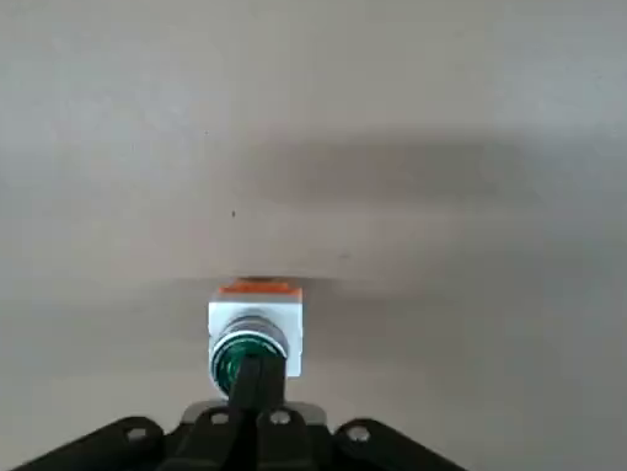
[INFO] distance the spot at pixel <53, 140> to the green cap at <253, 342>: 5.1 inches
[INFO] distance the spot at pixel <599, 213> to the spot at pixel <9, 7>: 10.9 inches
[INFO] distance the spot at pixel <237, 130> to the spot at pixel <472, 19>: 4.4 inches
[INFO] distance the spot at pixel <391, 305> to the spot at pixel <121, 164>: 5.5 inches
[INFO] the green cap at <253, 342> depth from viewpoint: 6.6 inches
